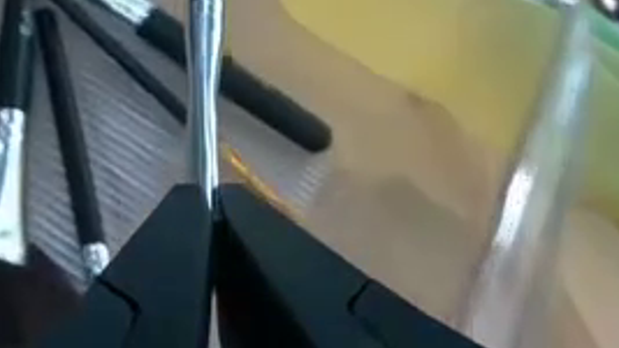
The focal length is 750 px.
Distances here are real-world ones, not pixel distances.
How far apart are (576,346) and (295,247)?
0.681ft

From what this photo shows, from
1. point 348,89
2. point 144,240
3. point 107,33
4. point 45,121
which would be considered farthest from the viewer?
point 348,89

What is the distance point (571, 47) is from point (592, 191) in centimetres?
7.0

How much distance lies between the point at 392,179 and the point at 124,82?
0.098 metres

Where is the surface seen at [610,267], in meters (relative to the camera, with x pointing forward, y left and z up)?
(0.289, -0.101, -0.031)

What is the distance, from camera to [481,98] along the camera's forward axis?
0.277 meters

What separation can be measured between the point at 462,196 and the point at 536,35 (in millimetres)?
62

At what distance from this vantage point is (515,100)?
0.885 ft

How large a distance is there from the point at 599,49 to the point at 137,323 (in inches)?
7.93

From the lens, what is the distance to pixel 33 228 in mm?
214

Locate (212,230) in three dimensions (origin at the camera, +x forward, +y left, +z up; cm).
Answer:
(9.1, 1.2, -0.7)

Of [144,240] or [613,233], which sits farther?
[613,233]

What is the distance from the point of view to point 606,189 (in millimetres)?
283

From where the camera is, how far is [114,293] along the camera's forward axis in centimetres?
7.2

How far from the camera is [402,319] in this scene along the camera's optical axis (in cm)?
7.2

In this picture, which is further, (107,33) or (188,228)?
(107,33)

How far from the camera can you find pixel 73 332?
6.4 cm

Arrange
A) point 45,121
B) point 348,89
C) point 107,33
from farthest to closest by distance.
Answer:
point 348,89, point 107,33, point 45,121

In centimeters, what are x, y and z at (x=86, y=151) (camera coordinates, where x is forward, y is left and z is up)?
(23.0, 7.0, 0.7)

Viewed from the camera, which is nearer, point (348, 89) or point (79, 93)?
point (79, 93)

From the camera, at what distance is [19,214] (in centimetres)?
21.3

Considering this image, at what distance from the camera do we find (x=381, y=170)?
0.270 m

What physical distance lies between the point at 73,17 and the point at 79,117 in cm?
3.9
